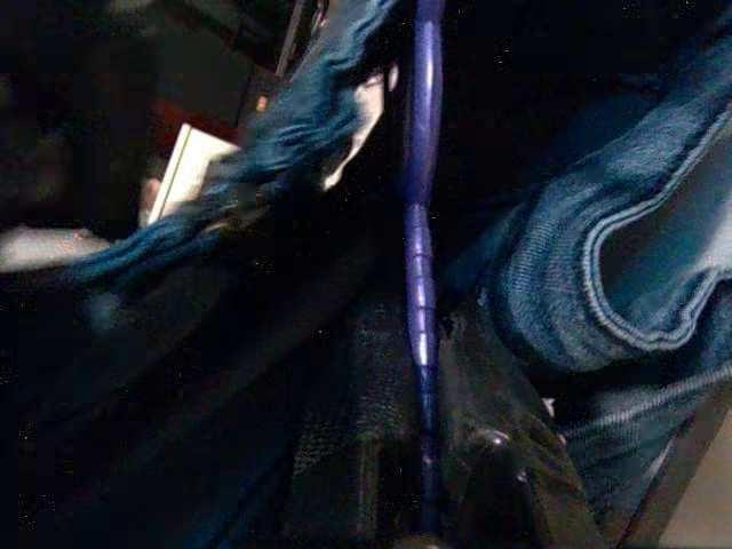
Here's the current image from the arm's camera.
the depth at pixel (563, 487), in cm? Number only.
5.8
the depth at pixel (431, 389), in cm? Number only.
6.7
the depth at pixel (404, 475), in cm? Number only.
6.0
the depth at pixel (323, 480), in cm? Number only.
5.6
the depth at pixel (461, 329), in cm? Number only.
7.1
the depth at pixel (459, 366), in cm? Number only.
6.5
